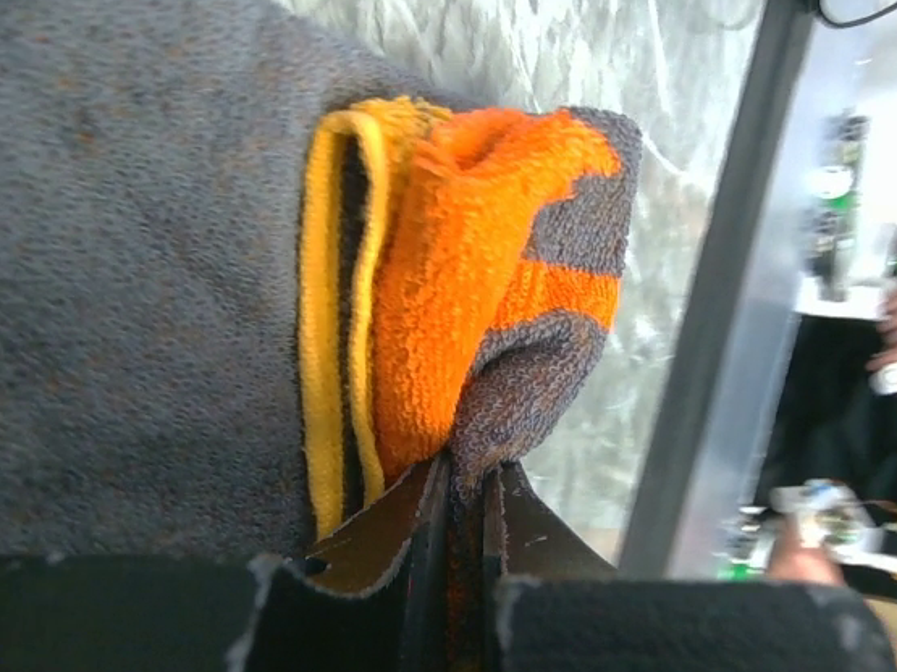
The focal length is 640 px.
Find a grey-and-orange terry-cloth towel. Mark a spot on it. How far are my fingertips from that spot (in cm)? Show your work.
Where the fingertips would meet: at (473, 452), depth ≈ 14.9 cm
Grey-and-orange terry-cloth towel: at (456, 312), depth ≈ 10.7 cm
Ahead = object depth - fingertip depth = 10.7 - 14.9 = -4.2 cm
Right of the fingertips ≈ -0.1 cm
Down from the fingertips ≈ -2.9 cm
Straight-line distance = √(ahead² + right² + down²) = √((-4.2)² + (-0.1)² + (-2.9)²) = 5.1 cm
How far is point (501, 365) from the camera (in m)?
0.125
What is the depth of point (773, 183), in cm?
45.3
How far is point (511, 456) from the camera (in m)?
0.125
